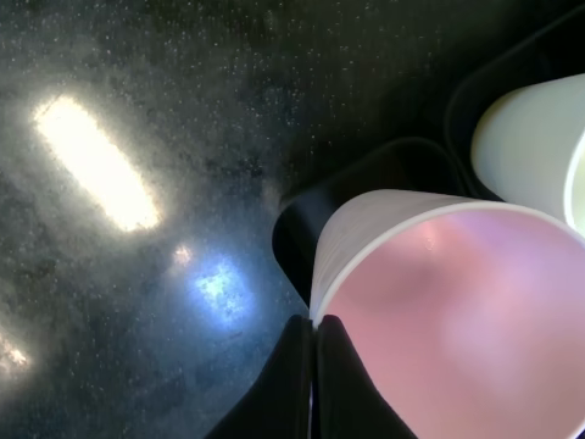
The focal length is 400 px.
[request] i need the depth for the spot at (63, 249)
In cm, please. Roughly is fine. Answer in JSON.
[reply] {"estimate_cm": 20}
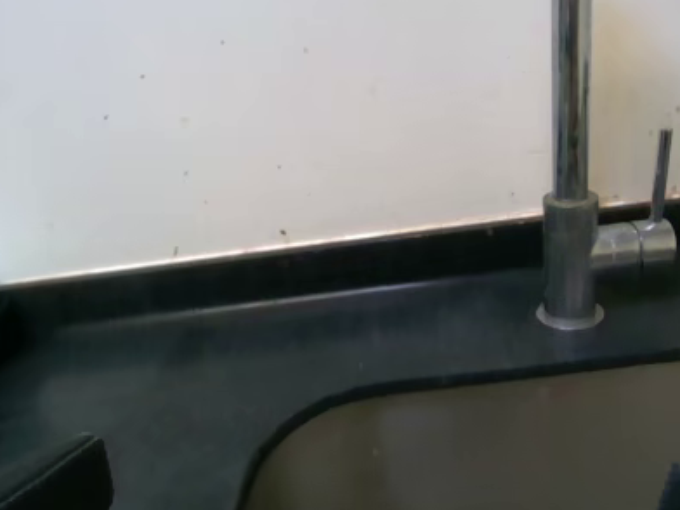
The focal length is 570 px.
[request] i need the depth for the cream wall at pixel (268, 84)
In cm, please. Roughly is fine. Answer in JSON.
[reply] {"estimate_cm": 48}
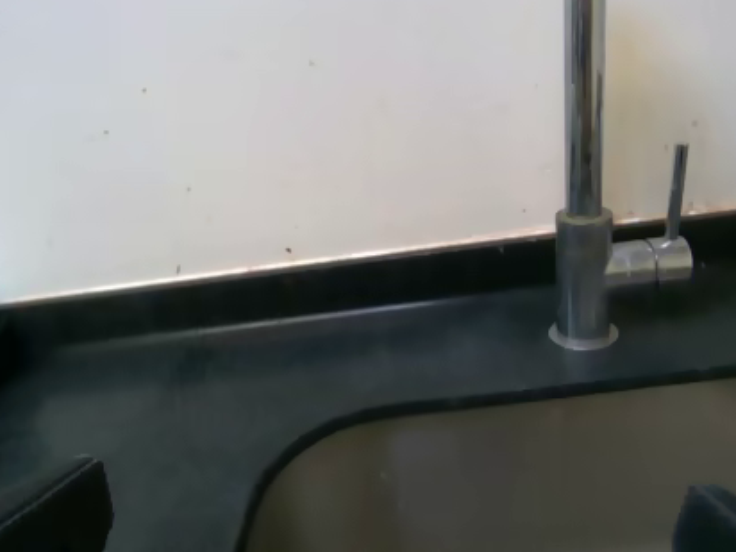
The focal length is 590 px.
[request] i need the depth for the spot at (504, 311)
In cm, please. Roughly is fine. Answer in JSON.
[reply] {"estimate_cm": 48}
